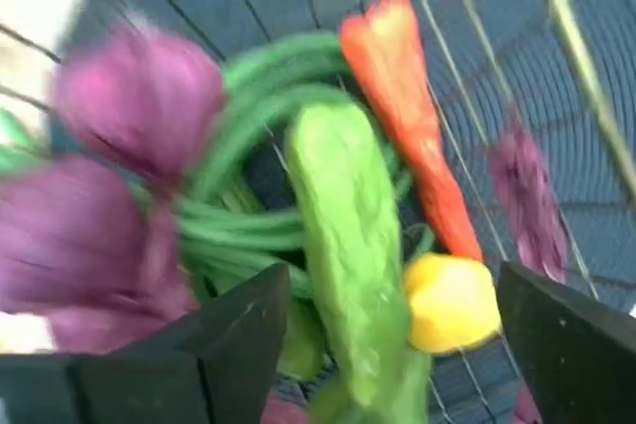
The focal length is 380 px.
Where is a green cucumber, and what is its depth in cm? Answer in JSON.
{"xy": [351, 265], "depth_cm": 15.3}
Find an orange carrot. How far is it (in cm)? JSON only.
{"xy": [403, 112], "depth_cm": 17.6}
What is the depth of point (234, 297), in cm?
8.1
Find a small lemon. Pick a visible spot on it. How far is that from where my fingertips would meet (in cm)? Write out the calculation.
Where the fingertips would meet: pixel (392, 279), depth ≈ 10.9 cm
Small lemon: pixel (450, 302), depth ≈ 16.9 cm
Forward = object depth - fingertip depth = 16.9 - 10.9 = 6.0 cm
Right of the fingertips ≈ 3.1 cm
Down from the fingertips ≈ 2.0 cm
Total distance = √(forward² + right² + down²) = √(6.0² + 3.1² + 2.0²) = 7.0 cm
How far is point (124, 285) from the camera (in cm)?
12.9
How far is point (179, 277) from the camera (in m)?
0.145
